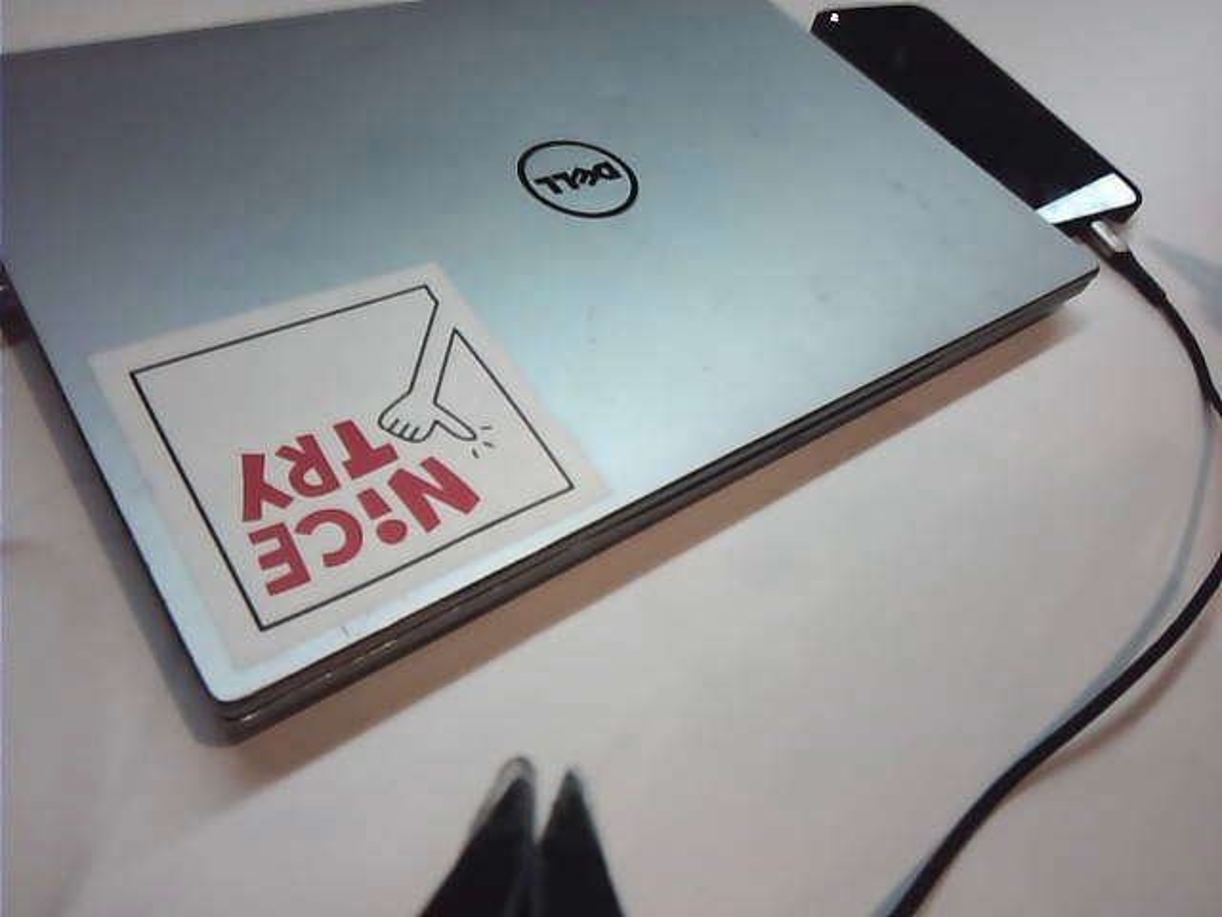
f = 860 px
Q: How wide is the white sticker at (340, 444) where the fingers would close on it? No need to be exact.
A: approx. 9 cm
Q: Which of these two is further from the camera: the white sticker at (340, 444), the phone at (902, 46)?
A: the phone
